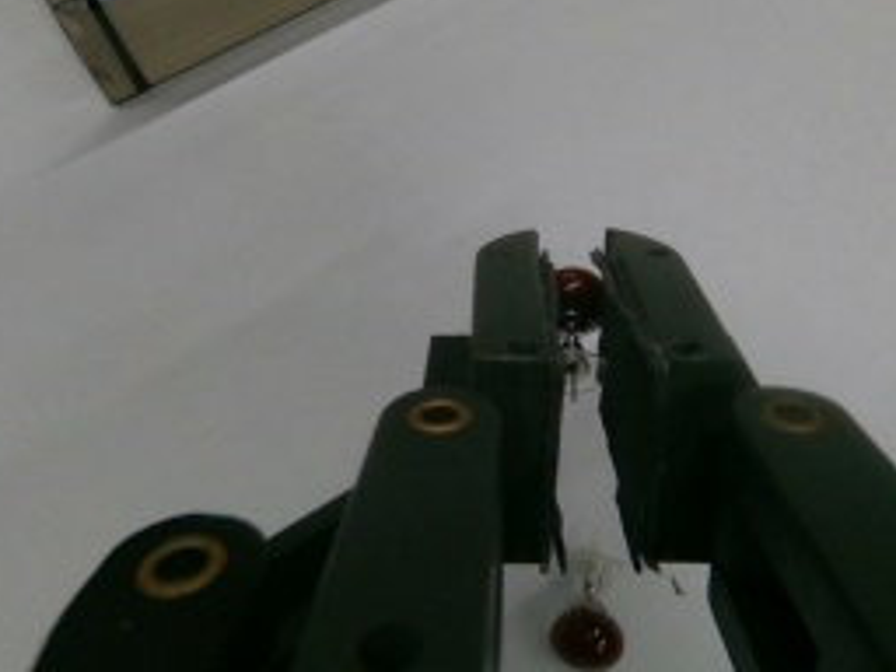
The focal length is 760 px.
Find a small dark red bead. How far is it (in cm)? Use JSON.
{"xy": [582, 631], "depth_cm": 12.3}
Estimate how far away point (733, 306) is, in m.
0.154
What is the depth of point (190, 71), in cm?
17.1
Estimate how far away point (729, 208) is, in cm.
16.4
